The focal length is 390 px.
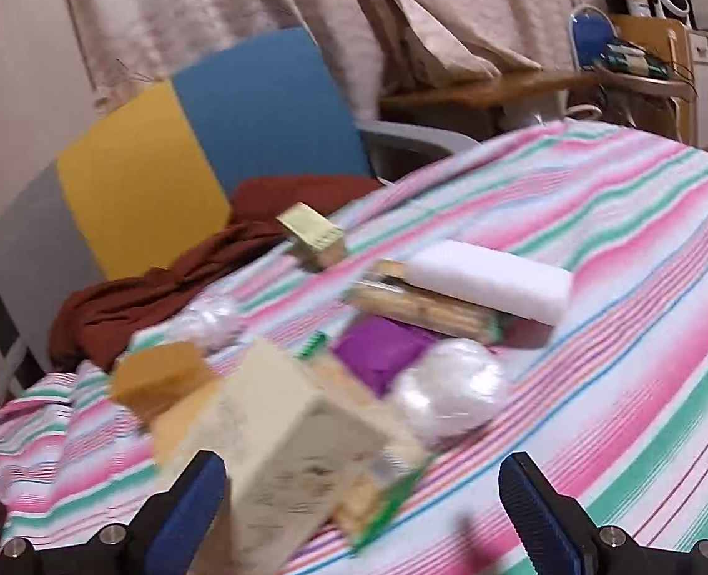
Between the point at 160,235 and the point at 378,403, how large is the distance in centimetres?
87.2

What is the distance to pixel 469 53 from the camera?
2.992ft

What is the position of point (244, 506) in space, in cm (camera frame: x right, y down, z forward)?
(-3.9, 7.4, 11.4)

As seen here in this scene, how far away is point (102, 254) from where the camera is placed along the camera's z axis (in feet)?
2.728

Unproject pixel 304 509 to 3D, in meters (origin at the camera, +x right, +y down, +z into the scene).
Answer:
(-0.020, 0.084, 0.129)

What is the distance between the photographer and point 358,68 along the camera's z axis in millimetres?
1012

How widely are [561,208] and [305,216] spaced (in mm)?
237

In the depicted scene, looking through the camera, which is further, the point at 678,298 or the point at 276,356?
the point at 678,298

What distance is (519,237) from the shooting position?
0.290 meters

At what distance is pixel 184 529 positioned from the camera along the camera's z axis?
0.075 m

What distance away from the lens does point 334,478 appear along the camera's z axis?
0.432 ft

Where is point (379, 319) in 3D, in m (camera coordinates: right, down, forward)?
(0.014, 0.019, 0.219)

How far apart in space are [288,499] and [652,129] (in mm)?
1971

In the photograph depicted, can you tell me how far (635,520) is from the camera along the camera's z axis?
0.100 m

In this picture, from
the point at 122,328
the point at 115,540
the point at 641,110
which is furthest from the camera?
the point at 641,110

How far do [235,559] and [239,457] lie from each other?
1.88 inches

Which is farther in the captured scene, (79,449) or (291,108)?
(291,108)

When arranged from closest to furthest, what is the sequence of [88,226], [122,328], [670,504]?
[670,504] → [122,328] → [88,226]

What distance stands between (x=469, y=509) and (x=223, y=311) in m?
0.233

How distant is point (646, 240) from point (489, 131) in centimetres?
68.7

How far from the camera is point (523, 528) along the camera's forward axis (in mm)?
80

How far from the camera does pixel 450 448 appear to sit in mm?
164

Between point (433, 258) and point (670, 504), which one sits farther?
point (433, 258)
